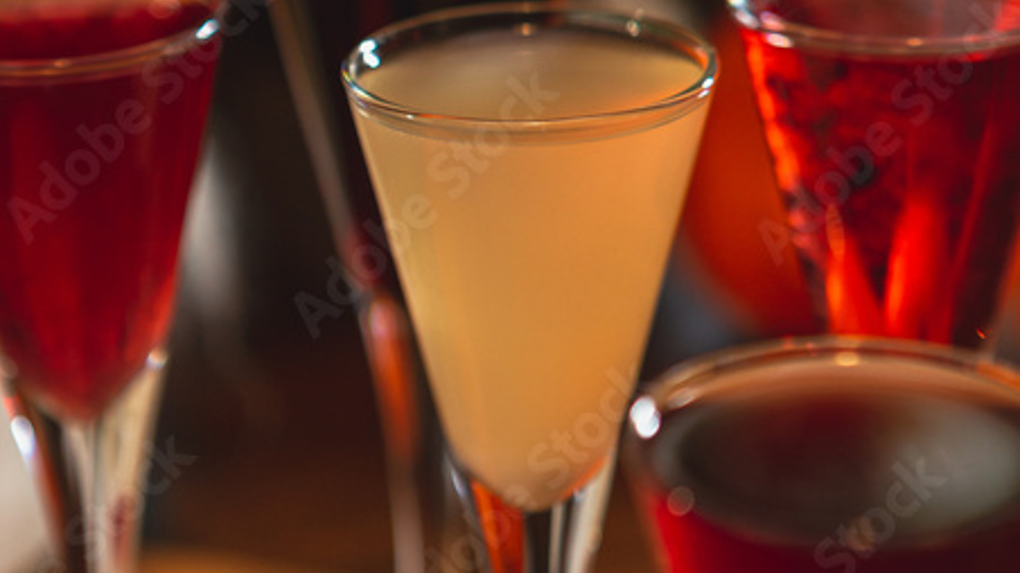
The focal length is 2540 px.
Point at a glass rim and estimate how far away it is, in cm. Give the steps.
Position in the image: (517, 19)
Opposite edges: (341, 68), (716, 59)
Size in the image = sqrt((716 - 341)**2 + (68 - 59)**2) = 375 px
Real size ~ 5.4 cm
Distance = focal length * real size / size in the image = 2540 * 5.4 / 375 = 36.6 cm
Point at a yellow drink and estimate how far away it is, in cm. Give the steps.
Position in the image: (531, 237)
Opposite edges: (531, 508), (535, 34)
Size in the image = sqrt((535 - 531)**2 + (508 - 34)**2) = 474 px
Real size ~ 6.6 cm
Distance = focal length * real size / size in the image = 2540 * 6.6 / 474 = 35.4 cm
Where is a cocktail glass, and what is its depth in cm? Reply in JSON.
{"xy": [314, 30], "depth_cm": 43.2}
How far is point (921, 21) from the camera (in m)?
0.39
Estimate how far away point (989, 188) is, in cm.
37.2
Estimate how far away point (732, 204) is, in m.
0.56
